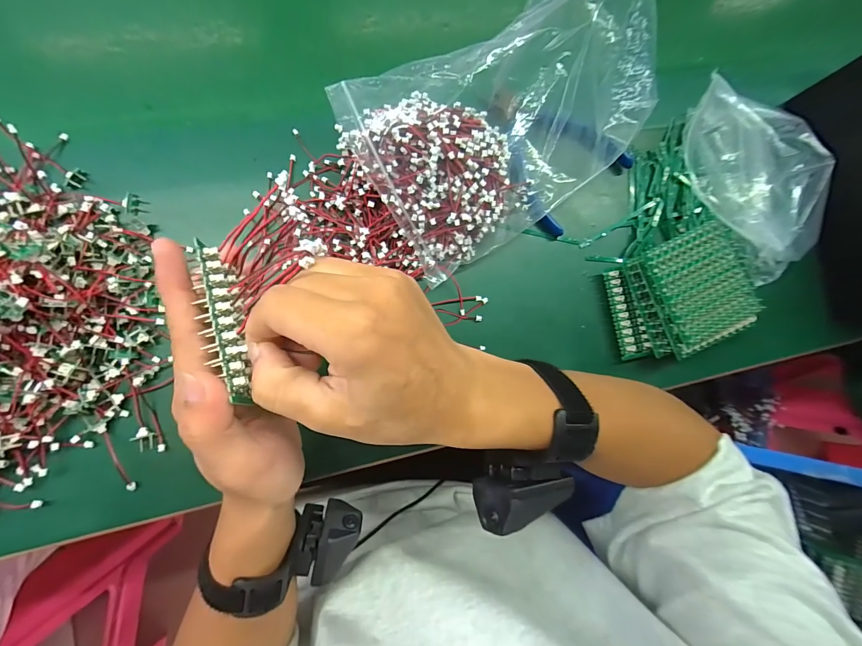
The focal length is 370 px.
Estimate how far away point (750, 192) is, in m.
0.29
